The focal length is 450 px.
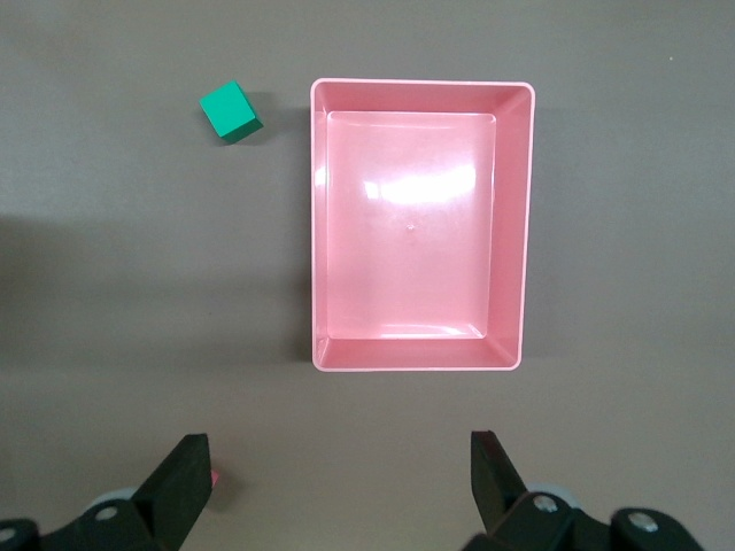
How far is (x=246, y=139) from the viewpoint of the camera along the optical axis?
1.846 feet

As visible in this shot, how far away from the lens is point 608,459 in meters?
0.636

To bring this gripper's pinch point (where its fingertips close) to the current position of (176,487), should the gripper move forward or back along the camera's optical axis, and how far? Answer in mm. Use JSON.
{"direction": "back", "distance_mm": 41}

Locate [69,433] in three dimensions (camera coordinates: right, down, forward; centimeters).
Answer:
(-41.6, 21.6, 60.8)

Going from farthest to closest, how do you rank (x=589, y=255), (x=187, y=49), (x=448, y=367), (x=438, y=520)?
(x=438, y=520) → (x=589, y=255) → (x=187, y=49) → (x=448, y=367)

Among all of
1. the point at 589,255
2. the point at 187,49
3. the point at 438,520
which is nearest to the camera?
the point at 187,49

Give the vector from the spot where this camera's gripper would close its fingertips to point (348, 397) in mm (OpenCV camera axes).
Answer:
(-19, 106, 449)

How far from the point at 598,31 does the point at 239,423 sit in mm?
697

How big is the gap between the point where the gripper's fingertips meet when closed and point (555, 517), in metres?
0.084

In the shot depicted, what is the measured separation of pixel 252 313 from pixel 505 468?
20.09 inches

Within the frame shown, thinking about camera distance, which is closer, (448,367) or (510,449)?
(448,367)

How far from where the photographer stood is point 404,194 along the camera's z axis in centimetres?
57.6

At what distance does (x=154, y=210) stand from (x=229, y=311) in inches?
6.35

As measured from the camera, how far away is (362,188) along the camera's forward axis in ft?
1.883

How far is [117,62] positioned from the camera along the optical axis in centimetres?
54.5

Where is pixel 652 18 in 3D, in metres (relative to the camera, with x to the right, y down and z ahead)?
(0.356, -0.326, 0.555)

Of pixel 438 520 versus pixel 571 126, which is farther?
pixel 438 520

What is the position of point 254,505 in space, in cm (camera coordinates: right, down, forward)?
(-16.6, 32.7, 63.1)

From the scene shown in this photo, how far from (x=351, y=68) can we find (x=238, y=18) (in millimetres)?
151

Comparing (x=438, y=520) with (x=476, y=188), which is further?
(x=438, y=520)

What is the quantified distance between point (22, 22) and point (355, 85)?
1.388ft

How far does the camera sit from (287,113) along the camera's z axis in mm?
559

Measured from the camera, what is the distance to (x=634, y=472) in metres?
0.639

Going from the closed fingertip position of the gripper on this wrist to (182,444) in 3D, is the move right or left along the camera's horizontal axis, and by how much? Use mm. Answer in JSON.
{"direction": "left", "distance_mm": 48}

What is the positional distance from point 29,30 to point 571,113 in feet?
2.229

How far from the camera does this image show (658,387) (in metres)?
0.623

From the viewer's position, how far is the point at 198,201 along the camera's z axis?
22.48 inches
